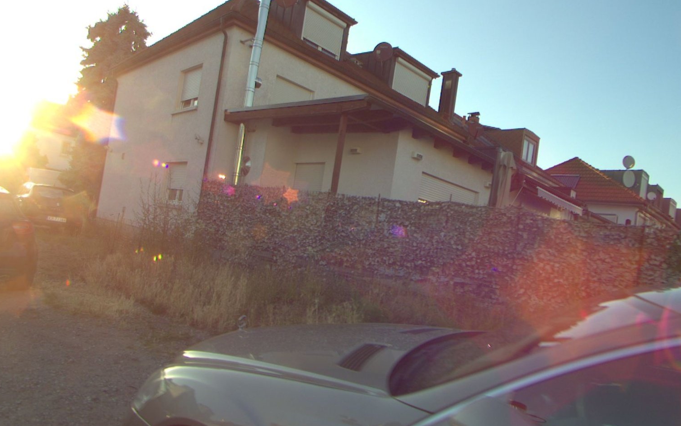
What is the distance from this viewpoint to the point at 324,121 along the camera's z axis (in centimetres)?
923

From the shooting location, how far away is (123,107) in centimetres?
1613

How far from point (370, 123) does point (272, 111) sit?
2362mm

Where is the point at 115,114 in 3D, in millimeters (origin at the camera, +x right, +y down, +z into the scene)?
(-8532, -3594, 16613)

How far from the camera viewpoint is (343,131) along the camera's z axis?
814cm

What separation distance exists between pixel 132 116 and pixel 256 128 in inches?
273

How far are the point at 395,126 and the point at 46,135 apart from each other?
33.8m

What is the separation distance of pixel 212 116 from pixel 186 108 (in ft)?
7.00

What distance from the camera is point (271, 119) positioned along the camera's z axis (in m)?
9.85

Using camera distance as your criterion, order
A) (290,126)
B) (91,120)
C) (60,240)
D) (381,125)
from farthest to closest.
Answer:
(91,120), (60,240), (290,126), (381,125)

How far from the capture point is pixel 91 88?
1998cm

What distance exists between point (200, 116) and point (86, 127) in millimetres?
10914

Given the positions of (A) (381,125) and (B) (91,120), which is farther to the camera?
(B) (91,120)

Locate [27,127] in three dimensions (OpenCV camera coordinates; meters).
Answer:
(-23.09, -6.06, 32.00)

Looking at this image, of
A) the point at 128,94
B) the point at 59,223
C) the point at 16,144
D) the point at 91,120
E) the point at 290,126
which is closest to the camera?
the point at 290,126

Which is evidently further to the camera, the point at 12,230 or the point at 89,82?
the point at 89,82

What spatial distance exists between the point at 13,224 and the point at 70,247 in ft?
19.9

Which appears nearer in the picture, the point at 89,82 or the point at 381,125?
the point at 381,125

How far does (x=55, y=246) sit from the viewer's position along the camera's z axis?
10797 mm

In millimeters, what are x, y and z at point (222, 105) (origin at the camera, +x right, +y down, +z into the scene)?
(-2966, -2585, 11044)

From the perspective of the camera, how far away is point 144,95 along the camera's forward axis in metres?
14.8

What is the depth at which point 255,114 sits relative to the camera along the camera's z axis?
33.0 feet

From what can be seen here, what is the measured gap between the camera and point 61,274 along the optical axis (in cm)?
811
